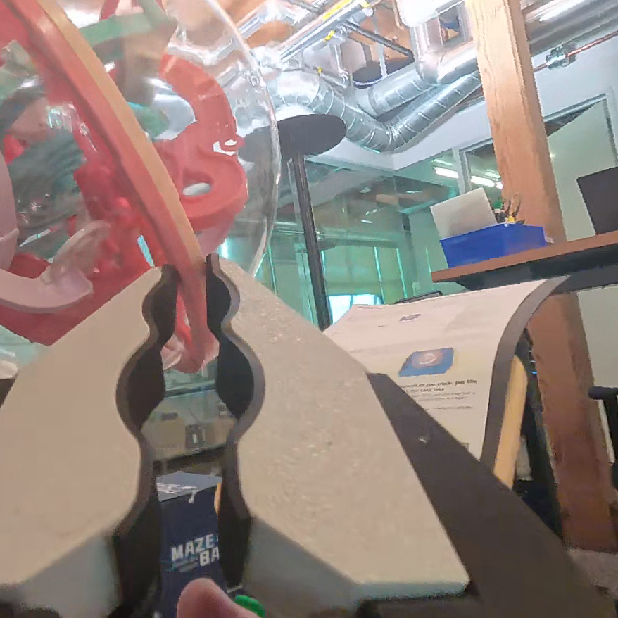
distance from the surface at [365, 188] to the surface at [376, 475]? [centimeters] Roughly 517.0 cm.
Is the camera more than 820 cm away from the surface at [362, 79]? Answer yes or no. No.
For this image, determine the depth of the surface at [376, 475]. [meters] Roughly 0.080 m.
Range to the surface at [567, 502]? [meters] Roughly 2.884 m.
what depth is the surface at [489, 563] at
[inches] Roughly 2.8 in.
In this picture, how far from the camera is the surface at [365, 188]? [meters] Roughly 5.124 m.
